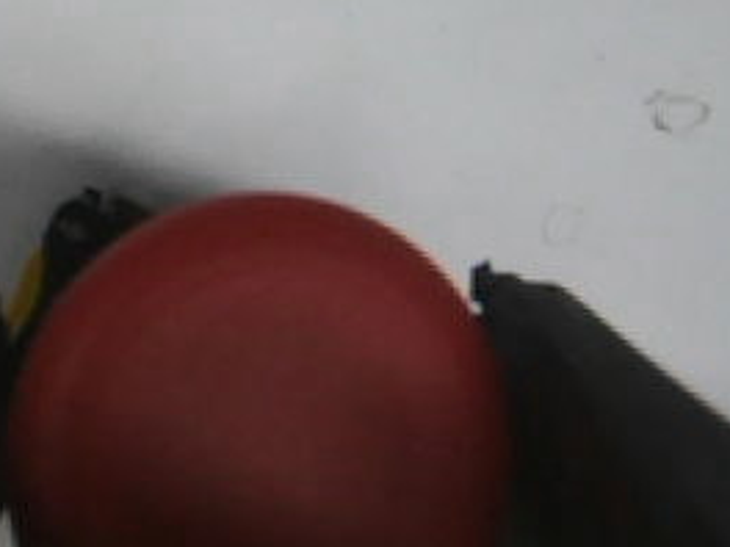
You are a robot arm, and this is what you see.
**Question:** Is the spot at column 640, row 20 at less than 5 inches from the camera?
**Answer:** no

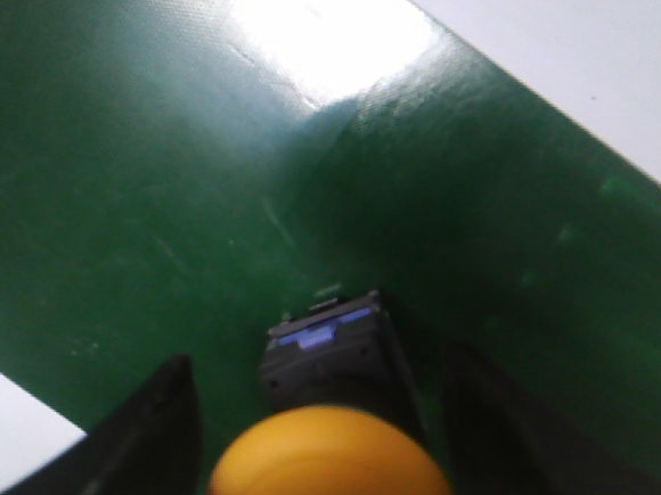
**Question:** Is the spot at column 659, row 479 at less than 4 inches from the camera?
**Answer:** yes

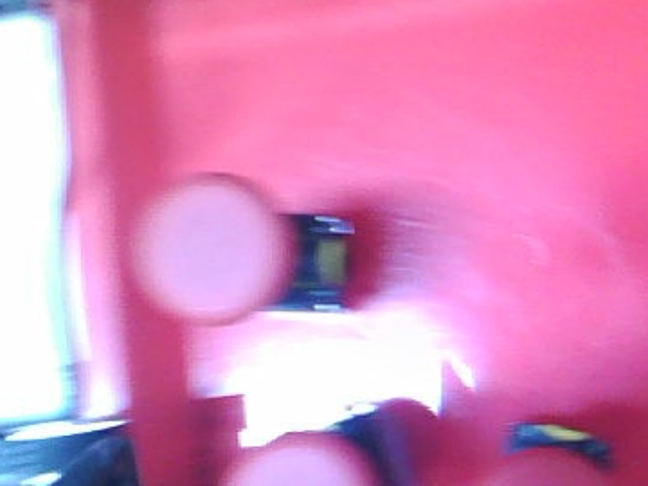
**Question:** Is the spot at column 114, row 153 at less than 6 inches from the camera?
**Answer:** no

